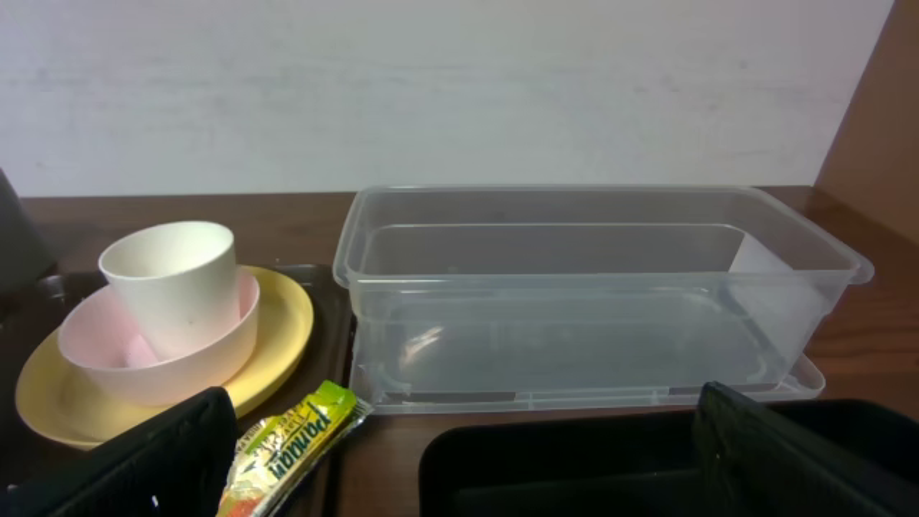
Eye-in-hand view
### Sideways move to line up with the white cup near (187, 279), please. Answer in millimetres.
165 millimeters left

### Which way, and how far, should the hand shift sideways to be centered on the plate near (65, 408), in millimetres?
245 millimeters left

### I want to know how far the white cup near (187, 279) is from the camera. Answer in millimetres.
283 millimeters

### Along the approach direction, how far is the plate near (65, 408) past the fingertips, in millimetres?
149 millimeters

